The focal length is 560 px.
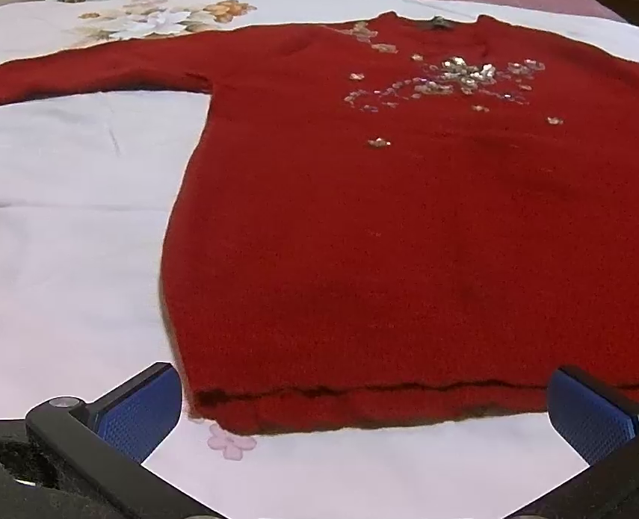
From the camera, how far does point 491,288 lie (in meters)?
0.319

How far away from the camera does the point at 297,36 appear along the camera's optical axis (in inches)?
24.25

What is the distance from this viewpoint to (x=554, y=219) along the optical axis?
0.365 metres

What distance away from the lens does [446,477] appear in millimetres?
236

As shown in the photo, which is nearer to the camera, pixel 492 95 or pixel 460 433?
pixel 460 433

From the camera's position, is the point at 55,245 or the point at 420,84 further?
the point at 420,84

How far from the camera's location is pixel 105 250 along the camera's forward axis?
353 millimetres

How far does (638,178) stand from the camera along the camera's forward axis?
0.400 meters

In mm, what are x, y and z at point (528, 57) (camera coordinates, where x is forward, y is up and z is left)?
(583, 229, -233)

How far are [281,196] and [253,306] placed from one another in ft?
0.342

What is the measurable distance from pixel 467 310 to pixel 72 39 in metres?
0.600

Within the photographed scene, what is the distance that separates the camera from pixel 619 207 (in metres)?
0.374

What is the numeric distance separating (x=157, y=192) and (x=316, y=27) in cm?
34.5

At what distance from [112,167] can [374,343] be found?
260mm

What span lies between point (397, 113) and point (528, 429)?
1.023 ft

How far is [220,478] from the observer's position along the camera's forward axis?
23.8 centimetres

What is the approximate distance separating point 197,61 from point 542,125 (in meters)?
0.353

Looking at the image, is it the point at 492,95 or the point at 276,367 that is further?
the point at 492,95

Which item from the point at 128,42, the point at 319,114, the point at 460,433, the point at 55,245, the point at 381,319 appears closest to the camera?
the point at 460,433

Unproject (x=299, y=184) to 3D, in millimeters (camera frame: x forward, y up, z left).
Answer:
(395, 52, 14)

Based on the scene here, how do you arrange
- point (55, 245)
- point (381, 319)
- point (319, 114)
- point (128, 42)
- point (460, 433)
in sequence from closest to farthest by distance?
point (460, 433), point (381, 319), point (55, 245), point (319, 114), point (128, 42)

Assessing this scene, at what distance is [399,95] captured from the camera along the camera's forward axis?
51.1 centimetres

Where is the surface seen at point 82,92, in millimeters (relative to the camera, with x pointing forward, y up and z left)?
(522, 166, 242)
